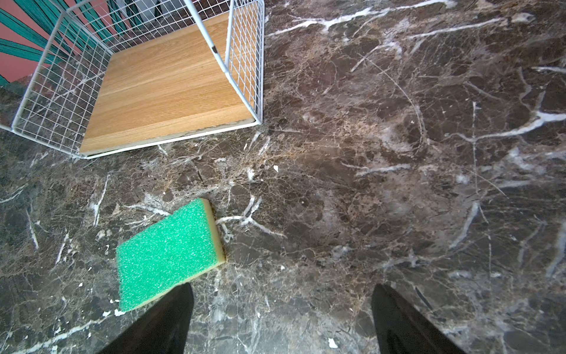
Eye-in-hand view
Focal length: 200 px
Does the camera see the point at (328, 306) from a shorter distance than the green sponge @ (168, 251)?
yes
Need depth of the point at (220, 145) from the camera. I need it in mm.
The point at (220, 145) sits about 254 millimeters away.
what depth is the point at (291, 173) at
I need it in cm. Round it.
That's 22 centimeters.
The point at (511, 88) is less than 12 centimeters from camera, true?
no
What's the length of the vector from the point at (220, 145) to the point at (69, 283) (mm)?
About 262 millimeters, straight-line.
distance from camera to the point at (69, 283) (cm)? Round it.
26 centimeters.
